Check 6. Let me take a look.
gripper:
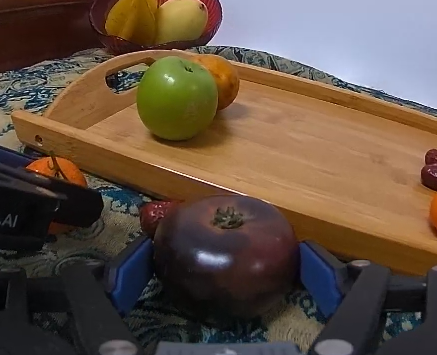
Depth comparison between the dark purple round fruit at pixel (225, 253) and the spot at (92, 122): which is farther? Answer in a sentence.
Seen from the camera, of the dark purple round fruit at pixel (225, 253) and the spot at (92, 122) the further one is the spot at (92, 122).

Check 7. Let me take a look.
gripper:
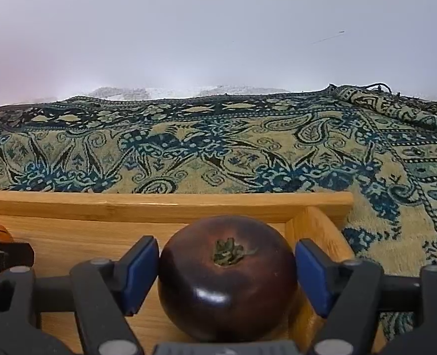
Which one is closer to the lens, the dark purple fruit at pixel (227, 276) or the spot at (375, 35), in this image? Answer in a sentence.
Looking at the dark purple fruit at pixel (227, 276) and the spot at (375, 35), what sits nearer the lens is the dark purple fruit at pixel (227, 276).

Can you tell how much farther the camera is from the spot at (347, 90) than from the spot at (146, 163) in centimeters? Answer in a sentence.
The depth of the spot at (347, 90) exceeds that of the spot at (146, 163) by 9.1 cm.

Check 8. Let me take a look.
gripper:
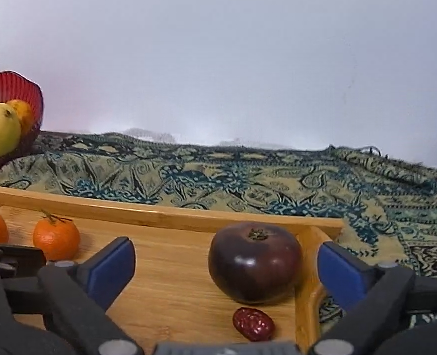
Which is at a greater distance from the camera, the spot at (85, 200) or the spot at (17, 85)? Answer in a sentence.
Seen from the camera, of the spot at (85, 200) and the spot at (17, 85) the further one is the spot at (17, 85).

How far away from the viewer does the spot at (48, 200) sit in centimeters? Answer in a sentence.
The spot at (48, 200) sits 34.2 cm from the camera.

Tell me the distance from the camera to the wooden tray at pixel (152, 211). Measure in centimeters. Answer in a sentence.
The range from the camera to the wooden tray at pixel (152, 211) is 32.9 cm.

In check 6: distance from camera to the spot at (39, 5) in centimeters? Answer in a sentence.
The spot at (39, 5) is at a depth of 48.7 cm.

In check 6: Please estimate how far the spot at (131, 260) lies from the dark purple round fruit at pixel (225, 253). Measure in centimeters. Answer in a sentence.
The segment joining the spot at (131, 260) and the dark purple round fruit at pixel (225, 253) has a length of 3.3 cm.

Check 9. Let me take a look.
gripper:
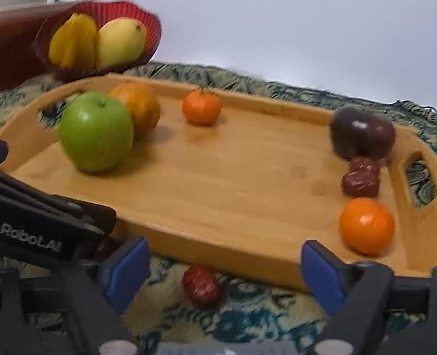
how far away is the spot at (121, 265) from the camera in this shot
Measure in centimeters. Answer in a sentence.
From the viewpoint of this photo, the spot at (121, 265) is 10.6 cm away.

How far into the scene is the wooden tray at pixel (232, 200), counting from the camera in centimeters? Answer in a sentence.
As far as I can tell, the wooden tray at pixel (232, 200) is 26.7 cm from the camera.

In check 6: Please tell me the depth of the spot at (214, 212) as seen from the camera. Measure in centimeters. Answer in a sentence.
The range from the camera to the spot at (214, 212) is 14.2 cm.

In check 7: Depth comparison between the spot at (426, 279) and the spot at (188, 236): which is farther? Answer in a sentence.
Seen from the camera, of the spot at (426, 279) and the spot at (188, 236) the further one is the spot at (188, 236).

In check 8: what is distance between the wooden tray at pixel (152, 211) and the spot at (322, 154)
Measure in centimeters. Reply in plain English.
Straight-line distance, the wooden tray at pixel (152, 211) to the spot at (322, 154): 32.7 cm.

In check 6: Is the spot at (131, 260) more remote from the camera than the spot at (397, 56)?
no

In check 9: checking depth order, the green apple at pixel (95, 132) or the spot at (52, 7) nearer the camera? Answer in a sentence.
The green apple at pixel (95, 132) and the spot at (52, 7) differ in depth, and the closer of them is the green apple at pixel (95, 132).

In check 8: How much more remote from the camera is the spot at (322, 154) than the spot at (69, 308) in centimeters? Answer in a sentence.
Relative to the spot at (69, 308), the spot at (322, 154) is further back by 48.9 cm.

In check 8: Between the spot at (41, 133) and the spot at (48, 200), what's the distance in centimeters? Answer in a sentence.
The spot at (41, 133) and the spot at (48, 200) sit about 33.2 cm from each other.

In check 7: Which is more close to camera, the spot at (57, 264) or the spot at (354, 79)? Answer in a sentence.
For the spot at (57, 264) versus the spot at (354, 79), closer to the camera is the spot at (57, 264).

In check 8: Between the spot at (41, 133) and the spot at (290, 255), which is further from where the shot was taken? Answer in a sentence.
Comparing the spot at (41, 133) and the spot at (290, 255), the more distant object is the spot at (41, 133).

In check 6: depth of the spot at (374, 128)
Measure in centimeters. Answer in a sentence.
The estimated depth of the spot at (374, 128) from the camera is 34.9 cm.

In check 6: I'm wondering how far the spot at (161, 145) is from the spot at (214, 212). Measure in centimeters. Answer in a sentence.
distance from the spot at (214, 212) to the spot at (161, 145) is roughly 13.6 cm

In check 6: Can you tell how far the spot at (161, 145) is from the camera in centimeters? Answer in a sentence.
The camera depth at the spot at (161, 145) is 26.7 cm.

